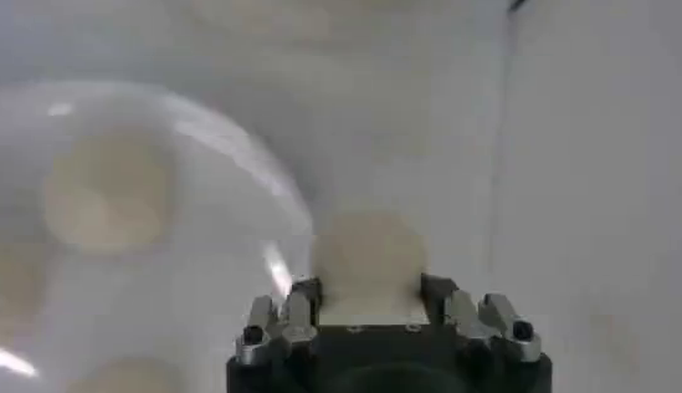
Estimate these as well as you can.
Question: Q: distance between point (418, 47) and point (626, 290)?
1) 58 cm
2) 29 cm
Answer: 2

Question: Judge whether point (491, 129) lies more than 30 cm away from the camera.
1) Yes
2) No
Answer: 1

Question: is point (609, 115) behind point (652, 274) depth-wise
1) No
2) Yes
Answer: 2

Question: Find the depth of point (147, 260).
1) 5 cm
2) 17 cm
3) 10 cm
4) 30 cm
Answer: 4

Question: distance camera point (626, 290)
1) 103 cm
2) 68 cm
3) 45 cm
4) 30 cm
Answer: 4

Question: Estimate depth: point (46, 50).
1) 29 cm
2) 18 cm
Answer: 1

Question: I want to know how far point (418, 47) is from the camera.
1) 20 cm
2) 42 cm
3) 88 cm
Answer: 2

